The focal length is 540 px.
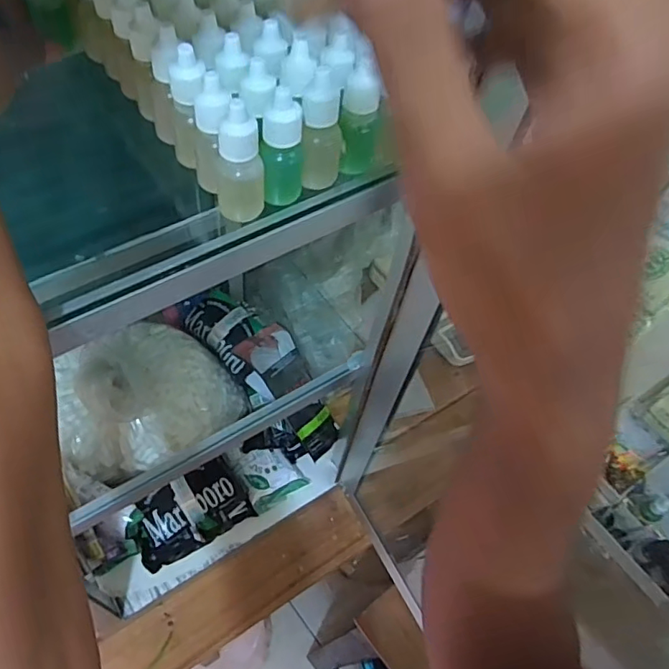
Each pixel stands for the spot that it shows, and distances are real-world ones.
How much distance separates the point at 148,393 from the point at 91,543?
0.17 m

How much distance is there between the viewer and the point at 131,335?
1.866 ft

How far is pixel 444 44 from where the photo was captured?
0.13 metres

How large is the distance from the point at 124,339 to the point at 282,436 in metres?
0.21

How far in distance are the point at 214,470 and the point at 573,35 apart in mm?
517

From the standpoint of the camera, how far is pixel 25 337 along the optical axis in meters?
0.20

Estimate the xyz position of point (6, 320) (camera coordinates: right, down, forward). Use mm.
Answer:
(-128, -5, 198)

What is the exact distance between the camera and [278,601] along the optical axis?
0.61 m

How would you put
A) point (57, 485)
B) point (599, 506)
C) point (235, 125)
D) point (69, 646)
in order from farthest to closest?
point (599, 506) → point (235, 125) → point (57, 485) → point (69, 646)

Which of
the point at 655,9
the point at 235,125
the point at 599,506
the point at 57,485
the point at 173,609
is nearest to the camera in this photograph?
the point at 655,9

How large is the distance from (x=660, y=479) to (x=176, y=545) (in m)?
0.64

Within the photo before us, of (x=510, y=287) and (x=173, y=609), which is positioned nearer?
(x=510, y=287)

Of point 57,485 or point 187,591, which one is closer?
point 57,485

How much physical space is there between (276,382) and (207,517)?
16.7 centimetres

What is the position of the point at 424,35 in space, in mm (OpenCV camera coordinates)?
(19, -67, 134)

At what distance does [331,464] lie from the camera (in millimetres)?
648

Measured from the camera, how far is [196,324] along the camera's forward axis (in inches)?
24.48

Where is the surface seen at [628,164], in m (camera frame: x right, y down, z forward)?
(0.064, -0.037, 0.134)

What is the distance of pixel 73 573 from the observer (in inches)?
7.56

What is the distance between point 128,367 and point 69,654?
36.3 centimetres

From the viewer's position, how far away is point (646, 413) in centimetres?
76.3

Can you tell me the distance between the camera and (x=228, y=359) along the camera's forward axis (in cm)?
61.3

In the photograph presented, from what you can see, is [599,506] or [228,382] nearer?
[228,382]
